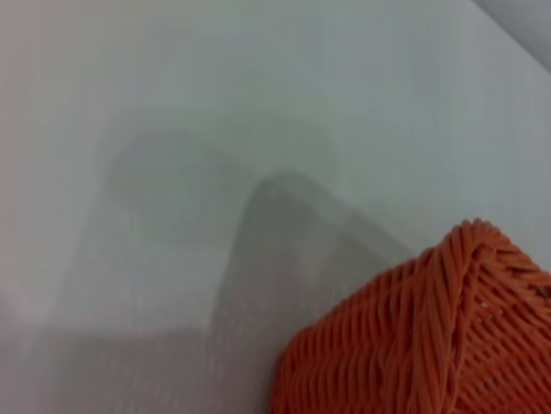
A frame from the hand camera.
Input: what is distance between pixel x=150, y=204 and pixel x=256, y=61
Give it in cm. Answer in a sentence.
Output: The distance separating pixel x=150, y=204 and pixel x=256, y=61 is roughly 8.9 centimetres.
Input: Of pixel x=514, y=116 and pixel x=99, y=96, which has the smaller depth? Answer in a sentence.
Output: Between pixel x=514, y=116 and pixel x=99, y=96, the lens is nearest to pixel x=99, y=96.
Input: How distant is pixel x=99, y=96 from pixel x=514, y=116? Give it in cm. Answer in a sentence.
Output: A straight line from pixel x=514, y=116 to pixel x=99, y=96 would be 30.4 centimetres long.
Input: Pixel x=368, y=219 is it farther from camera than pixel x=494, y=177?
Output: no
